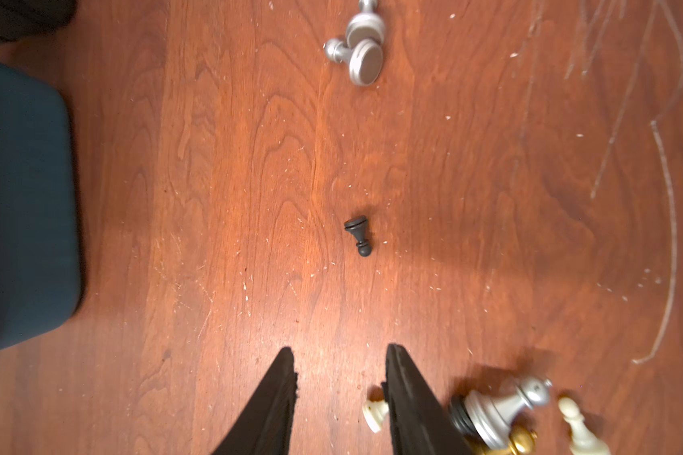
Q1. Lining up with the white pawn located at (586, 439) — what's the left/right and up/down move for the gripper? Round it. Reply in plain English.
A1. Just 12 centimetres right and 6 centimetres down.

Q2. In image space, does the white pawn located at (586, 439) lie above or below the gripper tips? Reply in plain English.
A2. In the image, the white pawn located at (586, 439) is below the gripper tips.

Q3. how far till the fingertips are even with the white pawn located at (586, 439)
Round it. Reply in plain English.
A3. Around 1 centimetre to go.

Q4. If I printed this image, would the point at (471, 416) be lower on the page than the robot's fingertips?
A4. Yes.

